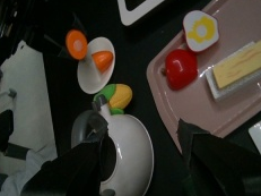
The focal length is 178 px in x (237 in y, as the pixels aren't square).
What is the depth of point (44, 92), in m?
1.570
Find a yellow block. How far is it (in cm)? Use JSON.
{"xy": [244, 62], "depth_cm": 23.0}
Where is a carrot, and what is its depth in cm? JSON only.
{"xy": [101, 59], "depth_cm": 37.1}
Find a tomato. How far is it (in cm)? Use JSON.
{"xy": [181, 68], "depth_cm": 28.2}
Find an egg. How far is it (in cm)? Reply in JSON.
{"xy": [199, 28], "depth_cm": 27.7}
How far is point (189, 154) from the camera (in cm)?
12.6
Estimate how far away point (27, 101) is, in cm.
166.0
